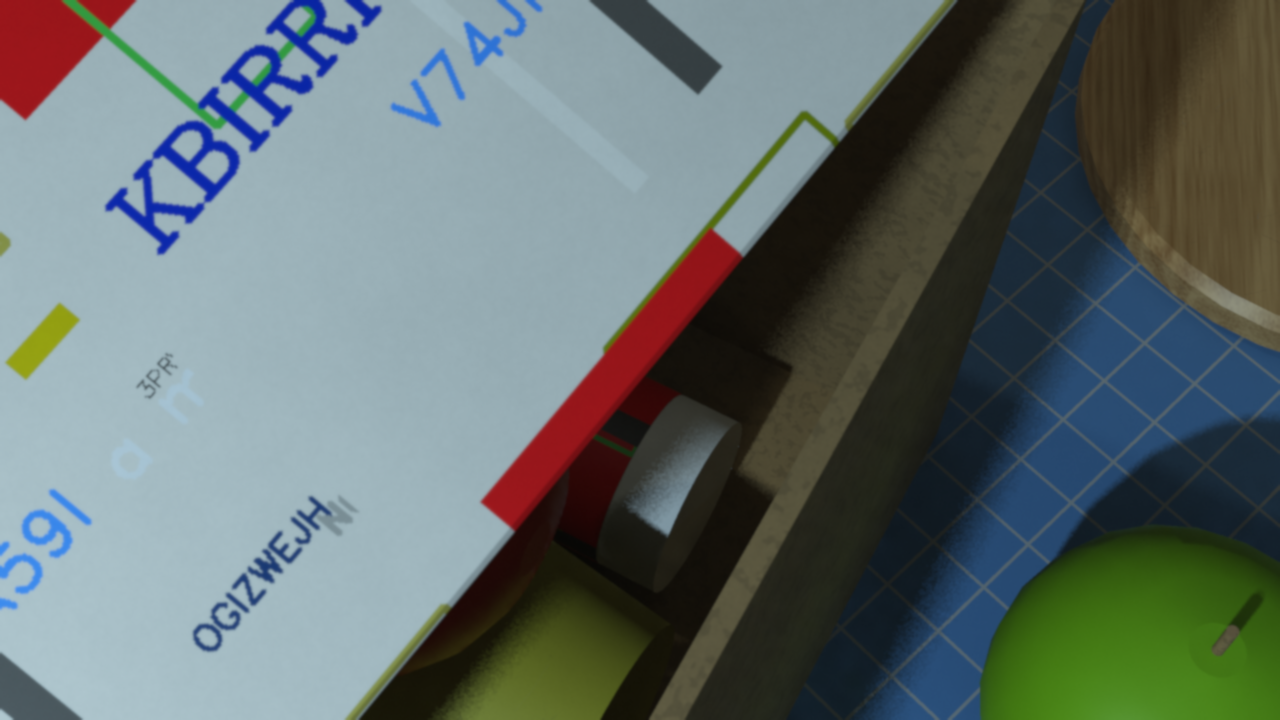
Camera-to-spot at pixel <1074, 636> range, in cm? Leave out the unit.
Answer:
38.1
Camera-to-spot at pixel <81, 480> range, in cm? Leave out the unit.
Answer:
22.7
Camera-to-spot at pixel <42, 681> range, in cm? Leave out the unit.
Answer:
22.5
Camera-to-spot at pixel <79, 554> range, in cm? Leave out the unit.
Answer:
22.6
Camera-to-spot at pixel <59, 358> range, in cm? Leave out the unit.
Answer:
22.8
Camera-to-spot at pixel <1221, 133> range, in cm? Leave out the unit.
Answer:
50.8
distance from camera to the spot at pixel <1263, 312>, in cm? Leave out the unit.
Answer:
48.1
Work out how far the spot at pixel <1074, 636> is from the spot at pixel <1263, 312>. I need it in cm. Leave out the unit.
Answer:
14.1
